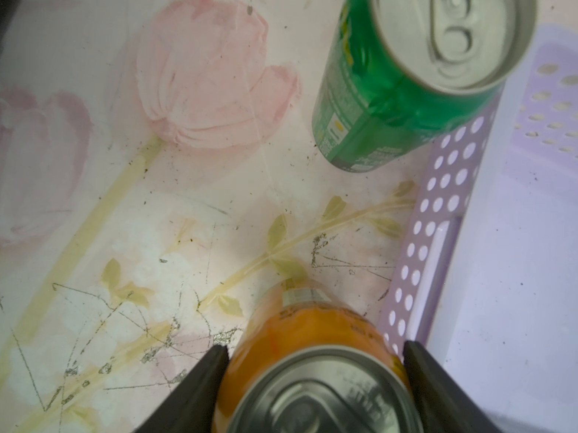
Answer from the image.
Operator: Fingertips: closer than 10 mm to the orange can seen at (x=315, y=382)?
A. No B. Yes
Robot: A. No
